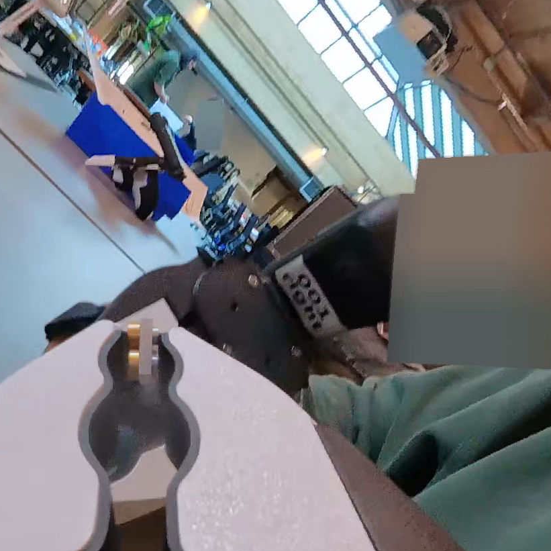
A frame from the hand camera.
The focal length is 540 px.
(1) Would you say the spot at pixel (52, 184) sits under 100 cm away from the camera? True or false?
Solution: true
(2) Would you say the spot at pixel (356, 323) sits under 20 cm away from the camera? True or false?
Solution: false
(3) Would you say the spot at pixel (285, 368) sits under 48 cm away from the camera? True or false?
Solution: true
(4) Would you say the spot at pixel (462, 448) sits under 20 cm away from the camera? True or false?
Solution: false
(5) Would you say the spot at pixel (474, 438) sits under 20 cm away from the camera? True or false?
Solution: false
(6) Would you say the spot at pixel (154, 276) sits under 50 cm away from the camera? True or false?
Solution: true
